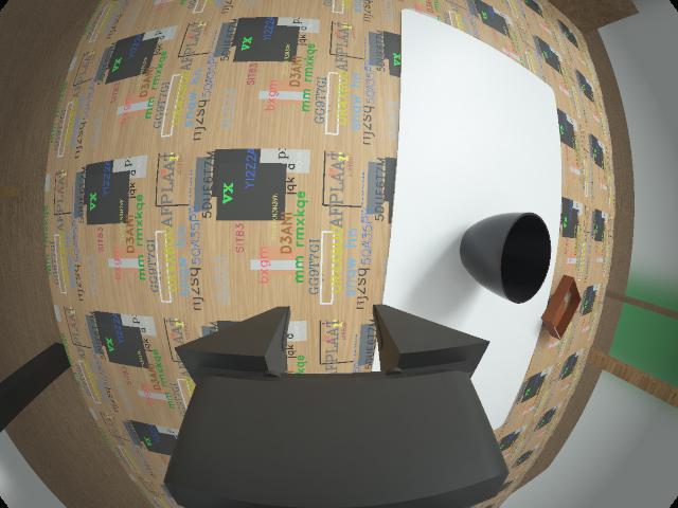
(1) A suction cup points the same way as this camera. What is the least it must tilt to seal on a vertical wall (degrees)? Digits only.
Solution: 76
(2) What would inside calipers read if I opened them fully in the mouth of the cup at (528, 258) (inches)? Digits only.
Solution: 3.4
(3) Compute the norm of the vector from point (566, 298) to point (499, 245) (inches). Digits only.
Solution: 13.2
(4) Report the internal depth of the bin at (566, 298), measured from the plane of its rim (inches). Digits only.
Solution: 0.9
